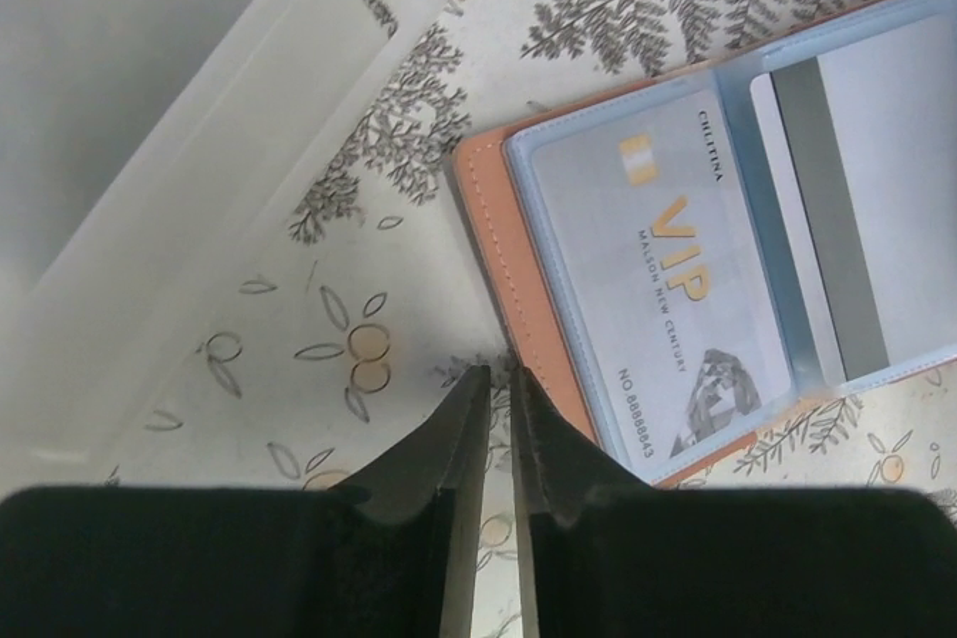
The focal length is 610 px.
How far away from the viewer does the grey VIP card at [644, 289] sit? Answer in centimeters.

15.0cm.

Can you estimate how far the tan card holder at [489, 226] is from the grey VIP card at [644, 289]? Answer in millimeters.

41mm.

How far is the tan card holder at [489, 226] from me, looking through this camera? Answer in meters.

0.142m.

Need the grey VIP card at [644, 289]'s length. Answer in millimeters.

93mm.

